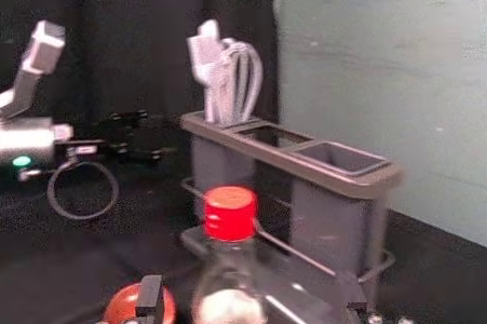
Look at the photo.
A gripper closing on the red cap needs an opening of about 0.03 m.
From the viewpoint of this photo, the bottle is 0.25 m away.
